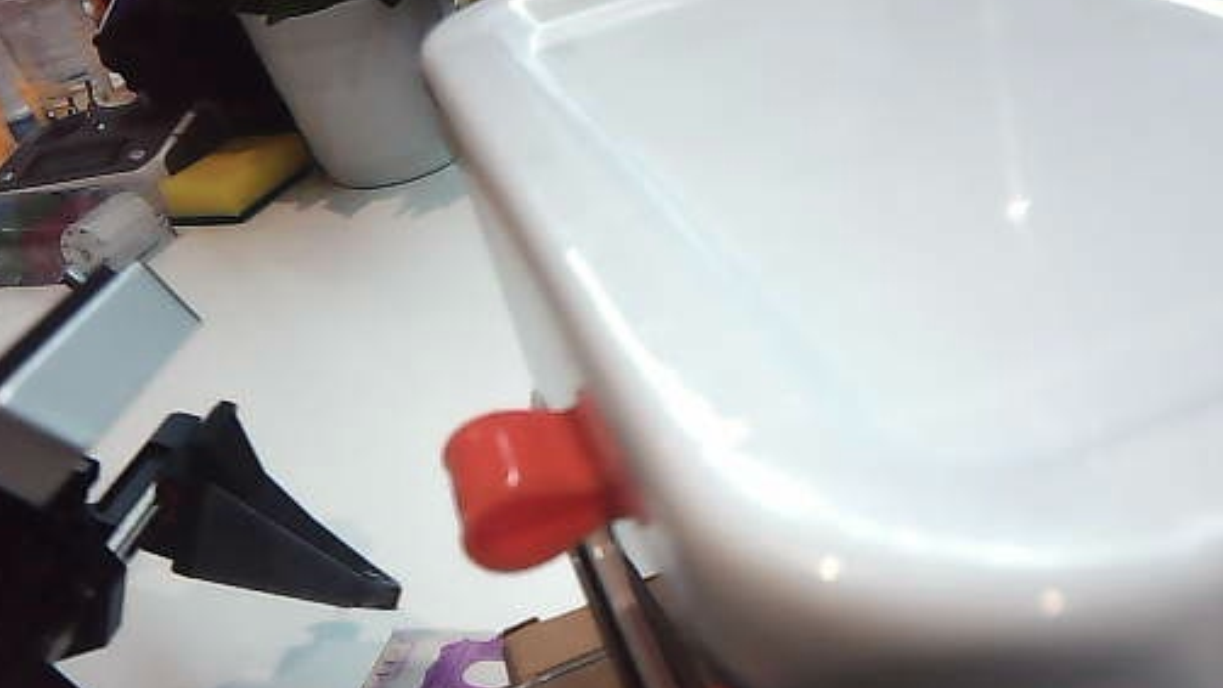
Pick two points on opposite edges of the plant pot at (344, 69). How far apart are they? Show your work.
Actual span ≈ 13.6 cm
Opposite edges: (344, 2), (373, 185)
Span in the image = √((373 − 344)² + (185 − 2)²) = 185 px
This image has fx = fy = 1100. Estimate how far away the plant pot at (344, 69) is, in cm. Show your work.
Distance = focal length × actual span / span in the image = 1100 × 13.6 / 185 = 80.9 cm
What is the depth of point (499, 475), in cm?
10.5
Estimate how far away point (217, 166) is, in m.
0.868
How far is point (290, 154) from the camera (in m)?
0.888
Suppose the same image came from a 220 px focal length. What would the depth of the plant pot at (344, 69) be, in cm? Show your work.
Distance = focal length × actual span / span in the image = 220 × 13.6 / 185 = 16.2 cm
